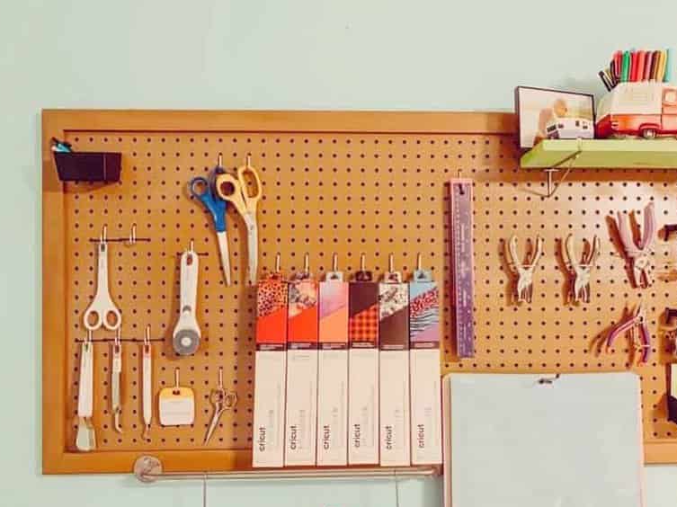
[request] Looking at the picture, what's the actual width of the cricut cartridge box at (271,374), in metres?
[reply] About 0.049 metres across.
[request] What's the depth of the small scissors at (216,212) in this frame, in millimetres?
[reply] 1977 millimetres from the camera.
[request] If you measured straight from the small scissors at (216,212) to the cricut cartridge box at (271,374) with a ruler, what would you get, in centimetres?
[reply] Straight line: 29.7 centimetres.
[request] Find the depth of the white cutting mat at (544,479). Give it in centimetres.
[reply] The white cutting mat at (544,479) sits about 197.6 centimetres away.
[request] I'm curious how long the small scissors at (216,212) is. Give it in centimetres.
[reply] Somewhere around 19.8 centimetres.
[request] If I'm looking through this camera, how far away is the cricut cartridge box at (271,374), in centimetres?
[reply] Maybe 195.3 centimetres.
